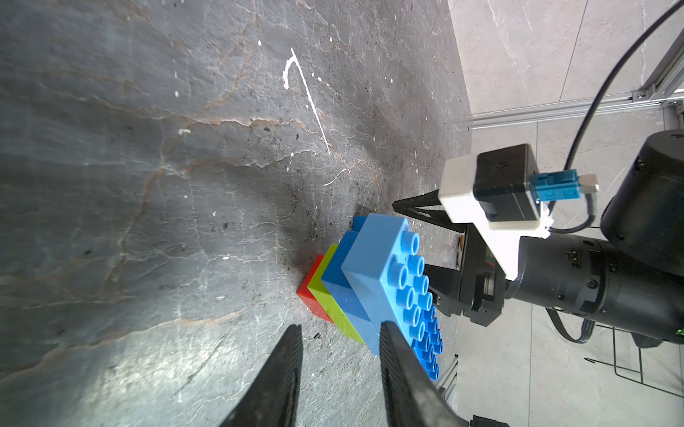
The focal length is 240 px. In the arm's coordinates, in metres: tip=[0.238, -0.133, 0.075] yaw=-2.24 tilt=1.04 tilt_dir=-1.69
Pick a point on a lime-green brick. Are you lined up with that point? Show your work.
Lime-green brick: at (321, 295)
Spot straight below the gripper: (246, 302)
Error right in the picture ≈ 0.031 m
Error up in the picture ≈ 0.000 m
Picture right, in the arm's axes = (cos(yaw), sin(yaw)) = (cos(-2.24), sin(-2.24)) = (-0.620, -0.784)
Picture up, in the arm's axes = (-sin(yaw), cos(yaw)) = (0.784, -0.620)
Move = error right × picture right + error up × picture up = 0.031 × (-0.620, -0.784) + 0.000 × (0.784, -0.620) = (-0.019, -0.024) m
Goal = tip + move = (0.238, -0.133) + (-0.019, -0.024) = (0.219, -0.157) m
Distance to move = √((-0.019)² + (-0.024)²) = 0.031 m
Lined up (within 0.02 m)? 0.031 ≥ 0.02, so no
